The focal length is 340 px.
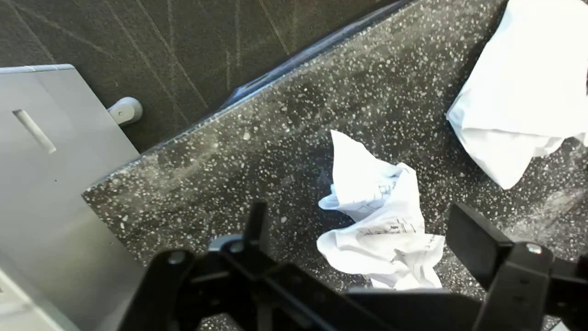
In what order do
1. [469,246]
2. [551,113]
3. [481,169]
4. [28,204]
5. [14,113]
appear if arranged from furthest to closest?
[14,113]
[28,204]
[481,169]
[551,113]
[469,246]

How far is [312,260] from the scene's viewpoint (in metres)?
0.282

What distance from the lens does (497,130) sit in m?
0.227

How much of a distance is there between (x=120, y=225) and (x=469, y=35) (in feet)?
0.952

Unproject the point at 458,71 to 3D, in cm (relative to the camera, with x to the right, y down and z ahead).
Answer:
(11.7, -6.9, 24.2)

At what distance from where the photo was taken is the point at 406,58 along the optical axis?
0.236 meters

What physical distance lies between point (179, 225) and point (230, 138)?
82 millimetres

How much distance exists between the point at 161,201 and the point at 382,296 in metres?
0.209

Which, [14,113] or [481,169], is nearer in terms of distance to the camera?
[481,169]

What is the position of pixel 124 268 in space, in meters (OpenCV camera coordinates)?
(-0.376, 0.222, 0.742)

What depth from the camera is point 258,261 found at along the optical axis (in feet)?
0.334

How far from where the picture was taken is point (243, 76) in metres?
1.053

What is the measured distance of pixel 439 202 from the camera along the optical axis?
0.274m

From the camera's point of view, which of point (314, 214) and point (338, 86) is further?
point (314, 214)

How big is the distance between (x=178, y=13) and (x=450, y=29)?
944mm

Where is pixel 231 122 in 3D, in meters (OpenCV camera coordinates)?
(-0.046, -0.032, 0.241)

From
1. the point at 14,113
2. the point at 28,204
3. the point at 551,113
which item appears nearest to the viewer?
the point at 551,113

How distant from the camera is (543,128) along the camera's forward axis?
0.220m

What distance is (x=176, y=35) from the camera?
1001 millimetres

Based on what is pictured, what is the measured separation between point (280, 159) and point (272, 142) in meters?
0.014

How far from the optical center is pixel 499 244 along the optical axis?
11.2 cm

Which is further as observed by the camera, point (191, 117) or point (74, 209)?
point (191, 117)

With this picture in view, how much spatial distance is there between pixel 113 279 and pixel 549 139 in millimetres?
760
